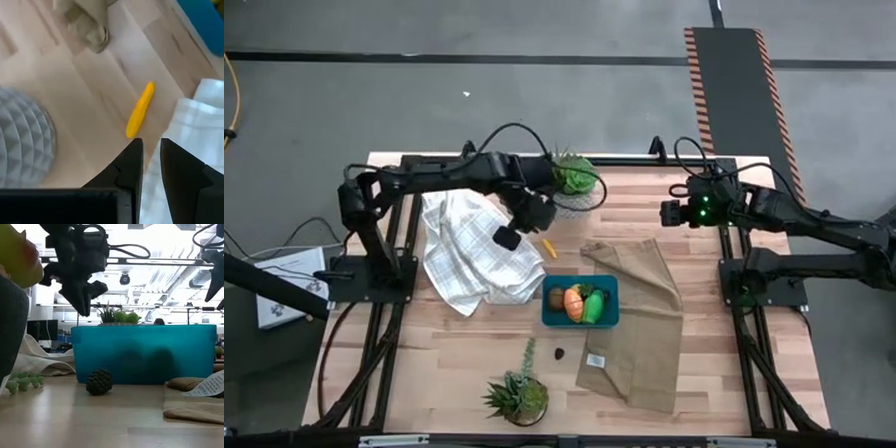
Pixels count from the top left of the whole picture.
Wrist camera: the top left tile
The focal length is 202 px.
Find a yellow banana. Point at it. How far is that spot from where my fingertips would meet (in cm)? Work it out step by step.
Where the fingertips would meet: pixel (155, 149), depth ≈ 11.0 cm
Yellow banana: pixel (140, 109), depth ≈ 22.0 cm
Ahead = object depth - fingertip depth = 22.0 - 11.0 = 11.0 cm
Right of the fingertips ≈ -0.6 cm
Down from the fingertips ≈ -2.4 cm
Straight-line distance = √(ahead² + right² + down²) = √(11.0² + (-0.6)² + (-2.4)²) = 11.3 cm
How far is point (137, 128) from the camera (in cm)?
22.3
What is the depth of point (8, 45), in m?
0.24
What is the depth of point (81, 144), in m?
0.24
